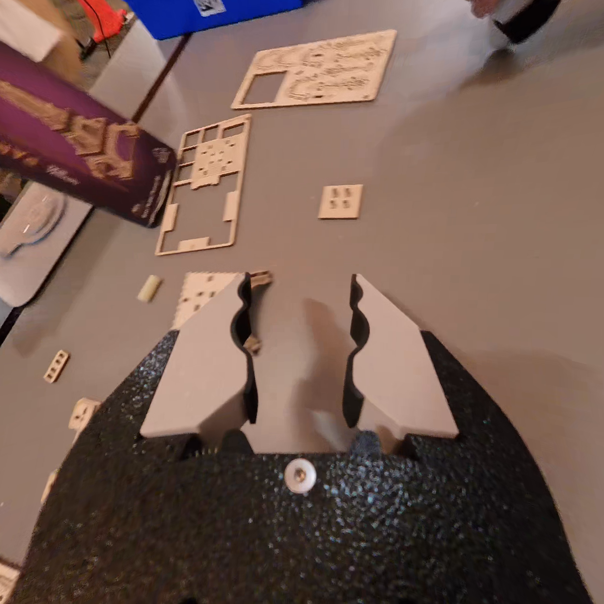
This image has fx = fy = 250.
Quick one: the spot at pixel (165, 361) nearer the lens than the spot at pixel (23, 211)?
yes
Quick one: the spot at pixel (103, 275) nearer the lens than the spot at pixel (490, 410)?
no
Quick one: the spot at pixel (317, 27) nearer the lens than the spot at pixel (19, 130)?
no
From the viewpoint of this shot, is the spot at pixel (368, 114) under 10 cm away?
no
